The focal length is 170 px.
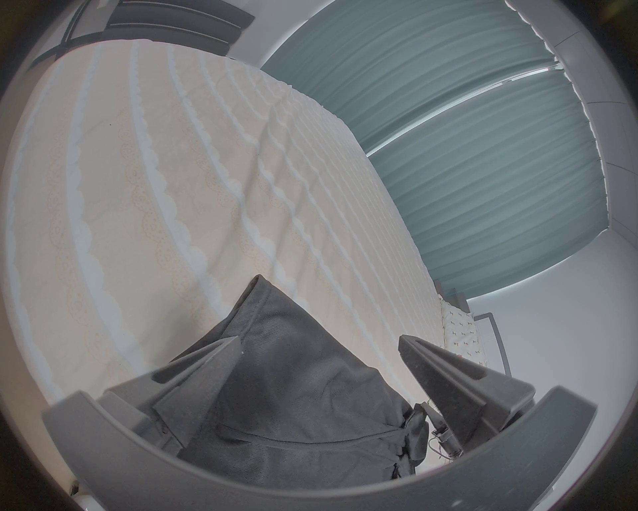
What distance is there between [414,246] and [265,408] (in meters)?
1.254

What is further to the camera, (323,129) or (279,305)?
(323,129)

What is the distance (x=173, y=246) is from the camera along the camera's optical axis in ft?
0.378

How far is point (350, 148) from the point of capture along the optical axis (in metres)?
0.786

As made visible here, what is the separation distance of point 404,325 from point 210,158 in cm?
55.8

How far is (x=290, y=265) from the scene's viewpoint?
8.37 inches

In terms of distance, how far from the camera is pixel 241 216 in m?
0.177

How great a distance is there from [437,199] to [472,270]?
84.4 cm

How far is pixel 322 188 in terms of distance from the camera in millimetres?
357

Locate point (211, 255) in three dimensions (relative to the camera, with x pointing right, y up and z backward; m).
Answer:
(-0.095, 0.001, -0.138)

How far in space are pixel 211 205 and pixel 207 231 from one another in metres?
0.031

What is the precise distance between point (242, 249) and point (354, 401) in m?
0.235

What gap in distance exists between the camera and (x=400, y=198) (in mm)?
1417

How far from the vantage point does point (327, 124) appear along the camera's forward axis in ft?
2.150

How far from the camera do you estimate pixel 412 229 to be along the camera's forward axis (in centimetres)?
149.9

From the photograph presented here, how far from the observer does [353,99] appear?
45.70 inches

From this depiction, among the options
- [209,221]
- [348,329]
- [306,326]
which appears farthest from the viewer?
[348,329]

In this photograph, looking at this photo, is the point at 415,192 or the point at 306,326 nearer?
the point at 306,326

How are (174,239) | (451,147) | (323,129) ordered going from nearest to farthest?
1. (174,239)
2. (323,129)
3. (451,147)

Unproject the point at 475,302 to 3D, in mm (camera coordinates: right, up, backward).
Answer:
(1676, -501, -1413)

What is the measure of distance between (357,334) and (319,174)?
0.341 metres

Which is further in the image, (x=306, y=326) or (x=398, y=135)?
(x=398, y=135)

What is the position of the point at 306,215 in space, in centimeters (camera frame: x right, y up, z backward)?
(-2.0, 6.5, -27.7)
